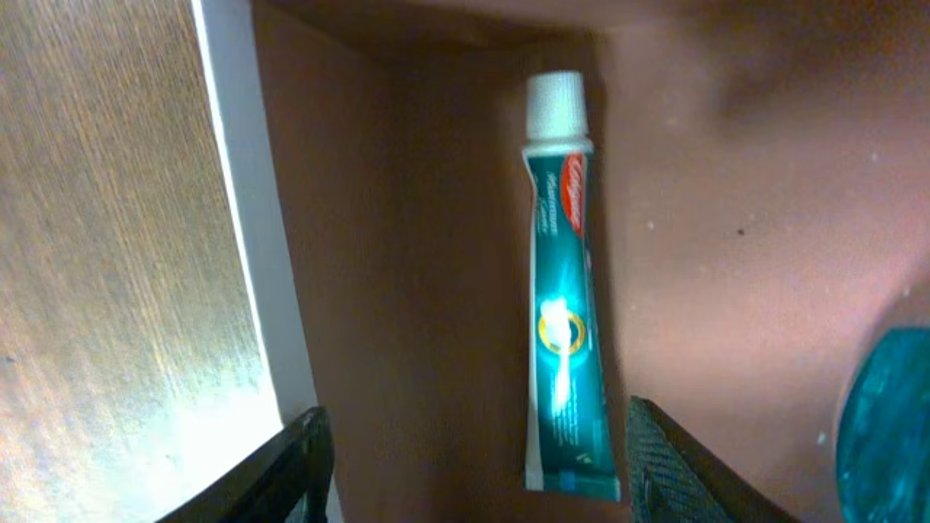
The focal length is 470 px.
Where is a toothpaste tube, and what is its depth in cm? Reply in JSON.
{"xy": [570, 456], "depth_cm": 16.5}
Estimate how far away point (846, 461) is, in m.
0.160
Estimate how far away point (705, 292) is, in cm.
16.2
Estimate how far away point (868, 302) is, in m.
0.155
